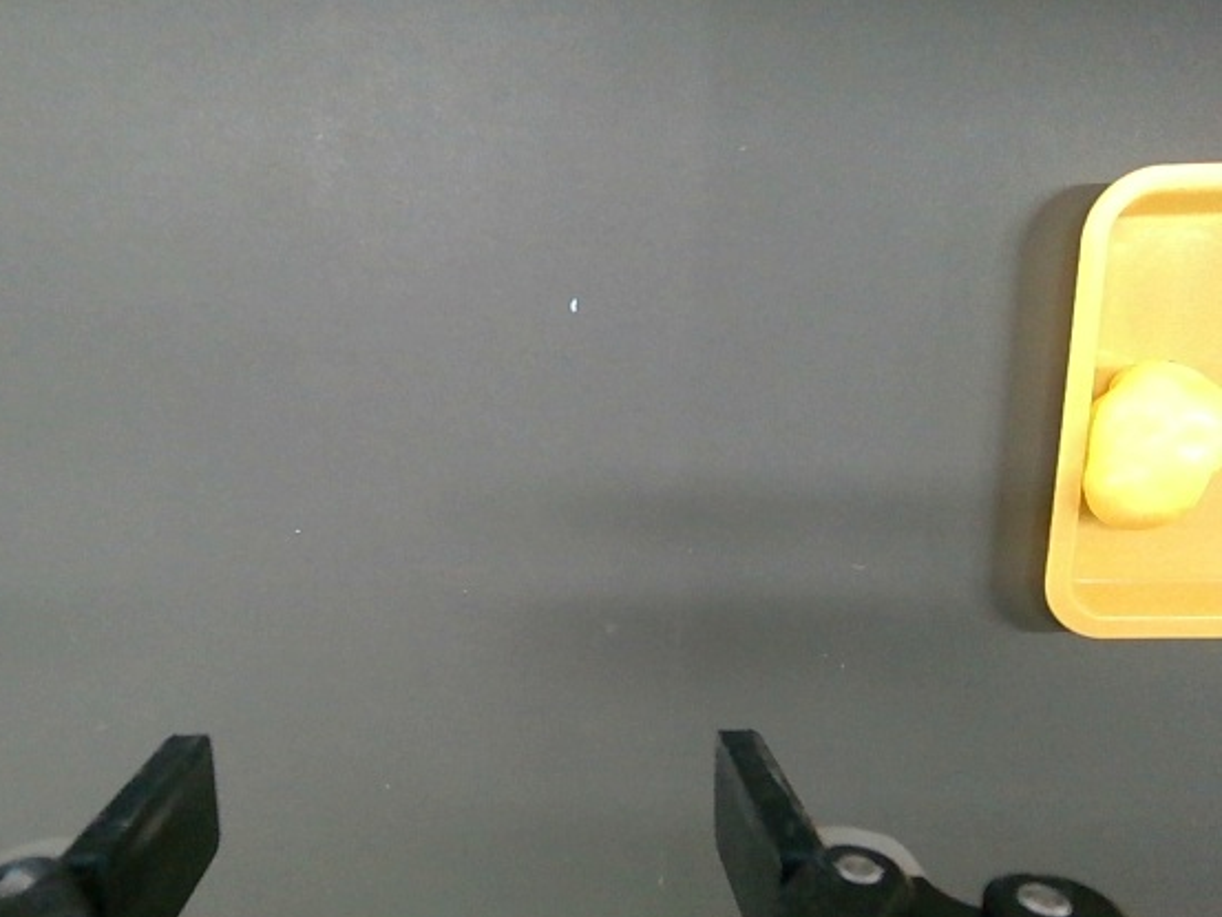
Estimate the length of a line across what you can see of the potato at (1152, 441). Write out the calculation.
Actual span ≈ 9.2 cm
Edges: (1152, 361), (1152, 526)
Apparent span = 526 - 361 = 165 px
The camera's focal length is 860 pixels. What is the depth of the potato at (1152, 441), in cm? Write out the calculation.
Distance from the camera = focal length · actual span / apparent span = 860 · 9.2 / 165 = 48.0 cm
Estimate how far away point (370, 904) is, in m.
0.591
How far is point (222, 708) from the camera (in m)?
0.564
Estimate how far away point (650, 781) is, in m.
0.560
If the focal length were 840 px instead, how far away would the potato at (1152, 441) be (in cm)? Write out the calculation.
Distance from the camera = focal length · actual span / apparent span = 840 · 9.2 / 165 = 46.8 cm
